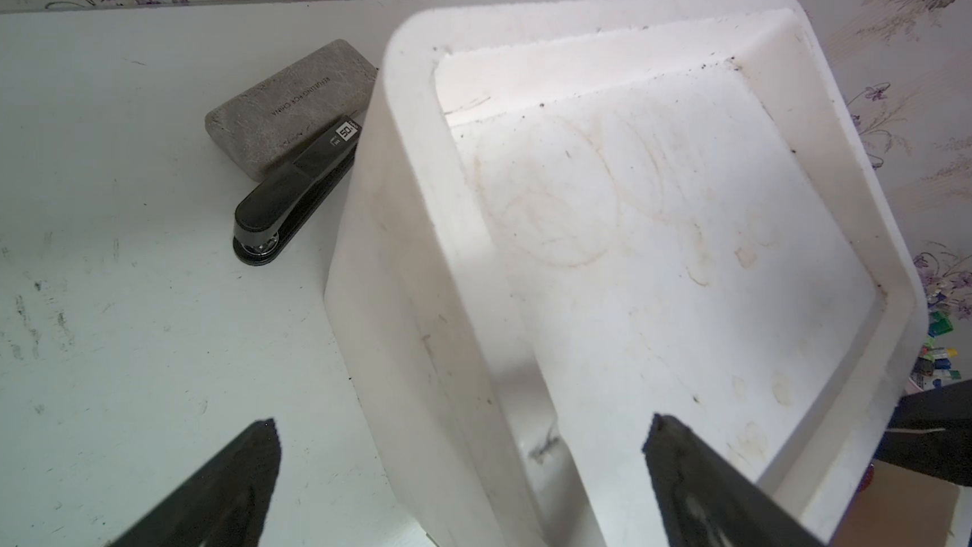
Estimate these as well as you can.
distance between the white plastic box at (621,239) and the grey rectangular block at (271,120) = 31.2 centimetres
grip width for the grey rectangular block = 6.7 centimetres
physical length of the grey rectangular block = 16.0 centimetres
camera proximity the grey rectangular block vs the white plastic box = the white plastic box
